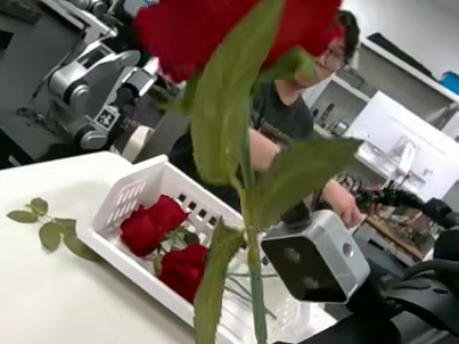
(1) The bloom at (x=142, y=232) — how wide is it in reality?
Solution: Approx. 5.9 cm
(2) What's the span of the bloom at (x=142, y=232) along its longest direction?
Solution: Approx. 11.1 cm
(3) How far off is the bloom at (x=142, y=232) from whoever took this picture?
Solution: Approx. 70.9 cm
